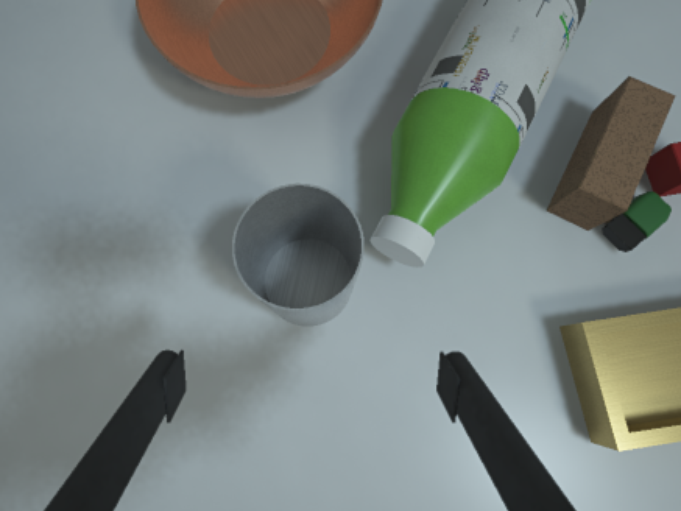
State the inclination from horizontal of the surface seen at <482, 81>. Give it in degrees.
4°
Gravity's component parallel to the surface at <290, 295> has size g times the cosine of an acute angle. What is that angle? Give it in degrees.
90°
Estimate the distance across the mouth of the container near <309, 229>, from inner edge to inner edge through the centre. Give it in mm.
51 mm
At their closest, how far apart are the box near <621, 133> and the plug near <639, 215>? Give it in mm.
5 mm
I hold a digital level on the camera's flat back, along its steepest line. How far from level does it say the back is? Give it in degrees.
14°
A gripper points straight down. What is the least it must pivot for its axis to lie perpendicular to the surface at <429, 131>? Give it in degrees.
37°
